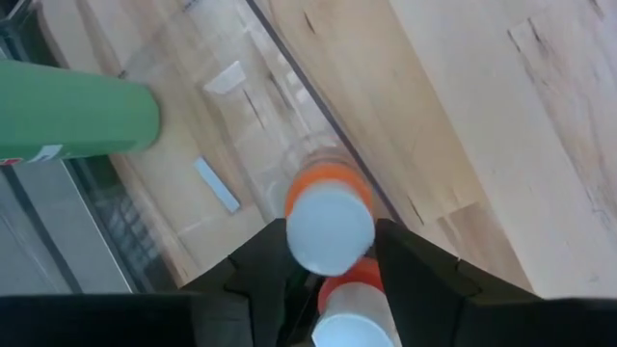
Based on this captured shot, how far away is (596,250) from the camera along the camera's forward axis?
0.164m

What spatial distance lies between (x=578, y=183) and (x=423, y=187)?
77mm

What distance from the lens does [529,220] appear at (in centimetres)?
17.0

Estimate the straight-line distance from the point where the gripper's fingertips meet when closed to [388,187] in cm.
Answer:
8.8

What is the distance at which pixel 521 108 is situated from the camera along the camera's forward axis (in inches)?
6.47

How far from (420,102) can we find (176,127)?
0.538 feet

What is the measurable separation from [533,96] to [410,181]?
0.077 meters

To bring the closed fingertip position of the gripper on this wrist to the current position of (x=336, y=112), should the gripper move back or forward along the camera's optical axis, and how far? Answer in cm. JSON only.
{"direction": "forward", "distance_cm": 8.1}

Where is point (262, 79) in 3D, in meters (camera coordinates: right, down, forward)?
(-0.031, -0.063, 0.200)

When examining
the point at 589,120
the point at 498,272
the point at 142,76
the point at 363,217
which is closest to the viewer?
the point at 363,217

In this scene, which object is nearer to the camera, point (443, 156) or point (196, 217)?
point (443, 156)

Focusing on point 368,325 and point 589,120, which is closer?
point 368,325

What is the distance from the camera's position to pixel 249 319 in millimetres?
53

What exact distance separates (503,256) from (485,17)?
0.431ft

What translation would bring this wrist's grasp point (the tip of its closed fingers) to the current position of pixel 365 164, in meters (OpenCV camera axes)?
(0.023, -0.027, 0.080)

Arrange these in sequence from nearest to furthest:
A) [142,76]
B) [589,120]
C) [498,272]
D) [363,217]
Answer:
[363,217] < [589,120] < [498,272] < [142,76]

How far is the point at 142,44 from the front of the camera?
0.722 feet

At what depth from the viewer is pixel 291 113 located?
0.198 m

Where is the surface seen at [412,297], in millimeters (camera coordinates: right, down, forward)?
(26, 31, 79)

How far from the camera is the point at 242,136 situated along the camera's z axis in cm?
20.9

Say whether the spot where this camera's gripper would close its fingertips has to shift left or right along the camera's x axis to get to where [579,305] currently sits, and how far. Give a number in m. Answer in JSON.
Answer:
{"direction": "right", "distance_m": 0.023}

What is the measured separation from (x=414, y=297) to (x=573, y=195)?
14.2cm

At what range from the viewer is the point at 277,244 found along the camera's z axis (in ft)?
0.273

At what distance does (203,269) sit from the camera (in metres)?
0.232

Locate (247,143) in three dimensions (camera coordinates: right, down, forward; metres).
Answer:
(-0.042, -0.023, 0.209)

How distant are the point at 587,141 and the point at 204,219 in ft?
0.766
